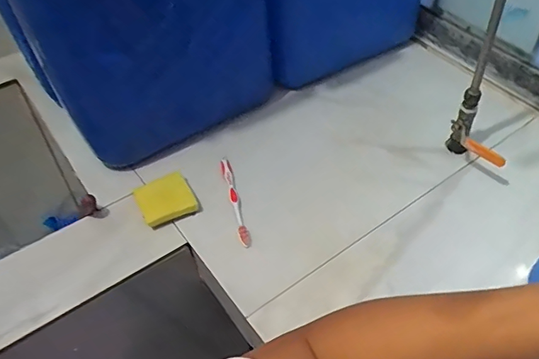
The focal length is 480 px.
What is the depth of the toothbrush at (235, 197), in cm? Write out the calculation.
Edges: (223, 158), (247, 247)
Real size across the view ≈ 13.3 cm
Size in the image = sqrt((247 - 223)^2 + (247 - 158)^2) = 92 px
Distance = focal length * real size / size in the image = 480 * 13.3 / 92 = 69.4 cm
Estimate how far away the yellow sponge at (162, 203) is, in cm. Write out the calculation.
Edges: (140, 212), (192, 189)
Real size across the view ≈ 8.0 cm
Size in the image = sqrt((192 - 140)^2 + (212 - 189)^2) = 57 px
Distance = focal length * real size / size in the image = 480 * 8.0 / 57 = 67.4 cm
